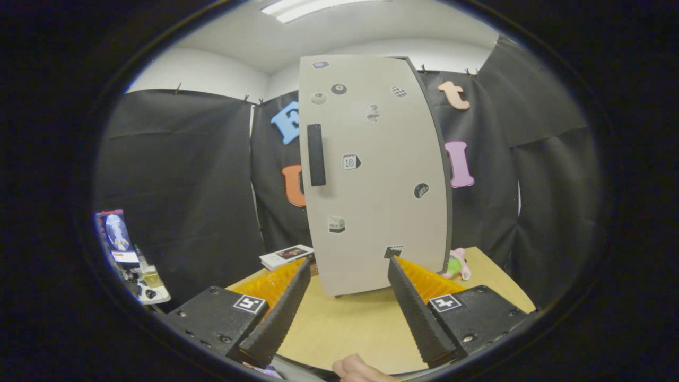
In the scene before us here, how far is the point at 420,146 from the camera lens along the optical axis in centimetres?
35.1

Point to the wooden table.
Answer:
(345, 323)

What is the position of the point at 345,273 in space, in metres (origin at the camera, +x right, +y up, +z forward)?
(0.001, -0.216, 0.357)

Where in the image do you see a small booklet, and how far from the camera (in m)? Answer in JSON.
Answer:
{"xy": [286, 255], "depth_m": 0.720}

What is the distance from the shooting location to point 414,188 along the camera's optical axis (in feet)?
1.167

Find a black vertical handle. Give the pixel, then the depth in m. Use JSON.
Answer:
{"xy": [316, 155], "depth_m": 0.324}

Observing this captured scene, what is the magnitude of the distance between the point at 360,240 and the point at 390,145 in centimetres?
24.2

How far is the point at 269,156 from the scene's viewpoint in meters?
1.087

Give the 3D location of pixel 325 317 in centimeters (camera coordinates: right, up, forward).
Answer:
(-6.1, -45.5, 39.5)

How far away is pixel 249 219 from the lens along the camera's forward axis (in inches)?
39.86

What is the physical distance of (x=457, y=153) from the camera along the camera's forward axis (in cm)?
79.3

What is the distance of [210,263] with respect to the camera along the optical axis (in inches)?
27.19

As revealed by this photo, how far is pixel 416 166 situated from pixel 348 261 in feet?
0.947

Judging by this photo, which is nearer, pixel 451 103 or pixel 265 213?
pixel 451 103

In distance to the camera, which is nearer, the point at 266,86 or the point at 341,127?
the point at 341,127

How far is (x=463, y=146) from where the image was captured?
0.774 meters

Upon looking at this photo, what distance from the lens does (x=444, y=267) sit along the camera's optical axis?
1.251 ft

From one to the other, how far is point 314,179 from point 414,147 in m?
0.234

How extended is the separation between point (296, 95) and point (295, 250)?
47.98 inches

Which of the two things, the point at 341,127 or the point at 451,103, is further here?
the point at 451,103

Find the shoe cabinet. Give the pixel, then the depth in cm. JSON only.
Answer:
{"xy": [374, 175], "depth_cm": 34.9}
